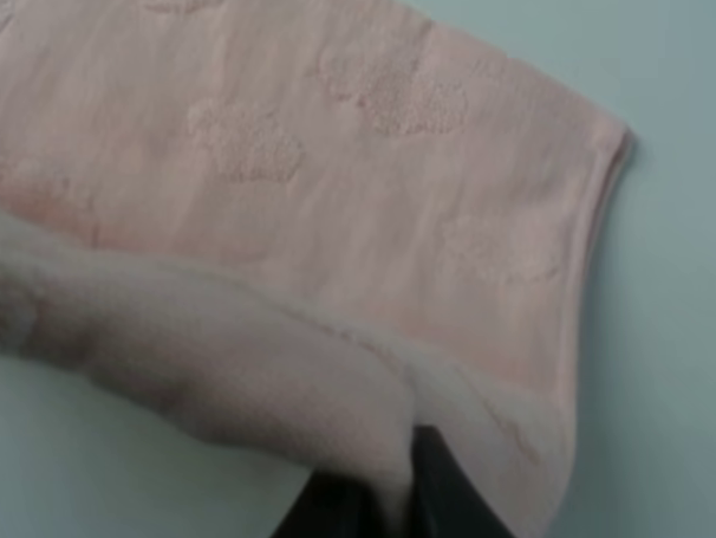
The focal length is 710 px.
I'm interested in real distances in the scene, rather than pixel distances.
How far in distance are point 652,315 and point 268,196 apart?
143 mm

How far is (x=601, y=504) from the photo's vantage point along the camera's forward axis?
234 millimetres

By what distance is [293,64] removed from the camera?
0.235 m

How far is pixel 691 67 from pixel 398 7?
0.120 meters

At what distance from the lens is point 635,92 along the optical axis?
27.3 cm

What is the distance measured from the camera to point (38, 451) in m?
0.194

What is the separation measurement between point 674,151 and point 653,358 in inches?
3.12

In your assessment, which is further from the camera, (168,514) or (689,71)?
(689,71)

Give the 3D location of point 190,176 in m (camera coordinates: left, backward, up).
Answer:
(0.050, -0.214, 0.028)

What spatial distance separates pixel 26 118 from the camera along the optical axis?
0.210m

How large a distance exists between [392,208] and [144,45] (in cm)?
9.3

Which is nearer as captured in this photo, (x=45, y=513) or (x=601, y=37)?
(x=45, y=513)

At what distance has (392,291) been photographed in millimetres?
218

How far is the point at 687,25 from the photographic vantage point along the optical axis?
0.285 metres

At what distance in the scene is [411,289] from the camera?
22.0 centimetres

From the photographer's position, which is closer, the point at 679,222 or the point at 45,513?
the point at 45,513

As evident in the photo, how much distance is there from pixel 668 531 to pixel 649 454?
2.5cm

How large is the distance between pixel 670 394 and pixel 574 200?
2.99 inches

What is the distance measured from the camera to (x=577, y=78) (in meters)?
0.267

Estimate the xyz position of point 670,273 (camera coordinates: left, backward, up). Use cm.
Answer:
(-11.3, -26.1, -0.2)

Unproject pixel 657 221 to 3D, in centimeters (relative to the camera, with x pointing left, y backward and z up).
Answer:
(-11.0, -26.4, 1.7)
